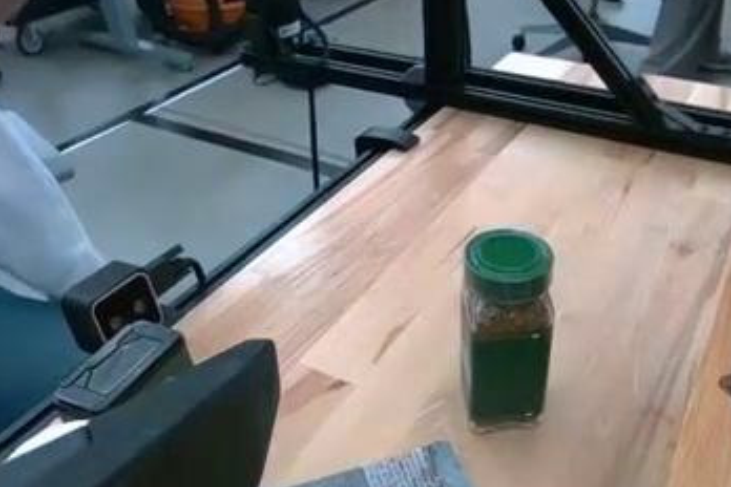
Quick one: lateral offset from the jaws to the green-lidded jar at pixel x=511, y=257? Tell me briefly. For the green-lidded jar: 22mm to the right.
Forward distance along the gripper's axis, fingertips to the green-lidded jar? Tell me briefly. That'd be 218mm.
